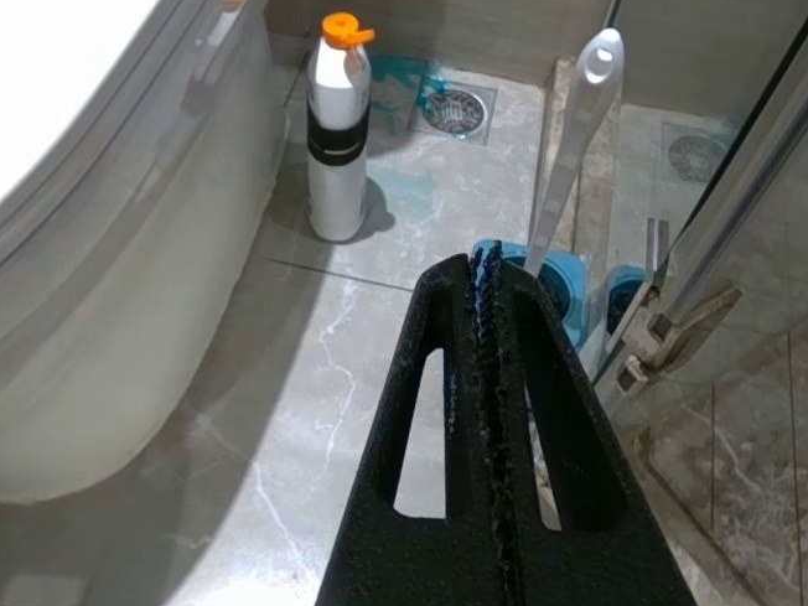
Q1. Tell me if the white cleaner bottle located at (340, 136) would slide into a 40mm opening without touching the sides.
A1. no

